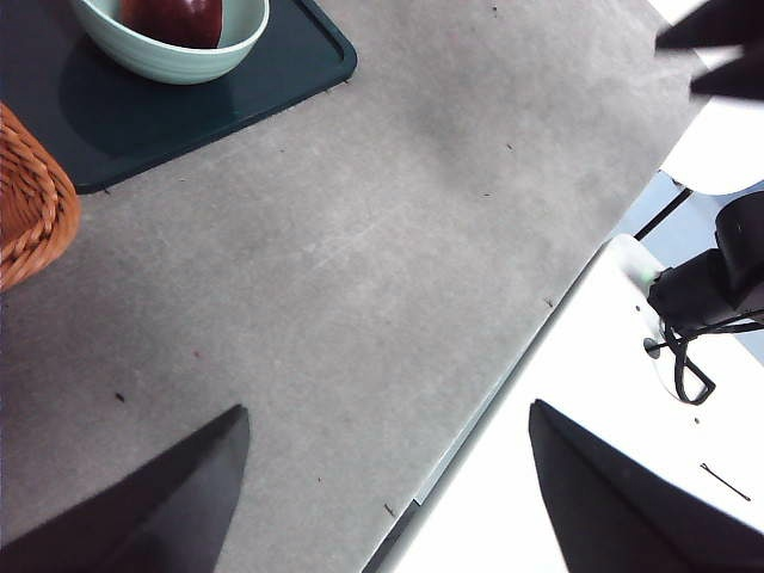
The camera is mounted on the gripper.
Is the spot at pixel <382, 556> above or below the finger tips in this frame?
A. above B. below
B
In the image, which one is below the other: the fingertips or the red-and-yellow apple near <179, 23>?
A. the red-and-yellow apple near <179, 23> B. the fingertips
B
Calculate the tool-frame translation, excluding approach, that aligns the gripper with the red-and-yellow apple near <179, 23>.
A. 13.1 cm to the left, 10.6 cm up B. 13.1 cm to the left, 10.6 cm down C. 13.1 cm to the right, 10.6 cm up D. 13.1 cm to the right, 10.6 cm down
A
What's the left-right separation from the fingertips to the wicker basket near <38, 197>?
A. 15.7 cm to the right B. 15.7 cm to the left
B
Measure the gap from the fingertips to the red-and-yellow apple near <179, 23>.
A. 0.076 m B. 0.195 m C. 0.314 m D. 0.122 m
C
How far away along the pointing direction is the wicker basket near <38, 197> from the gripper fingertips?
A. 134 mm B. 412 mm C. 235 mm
A
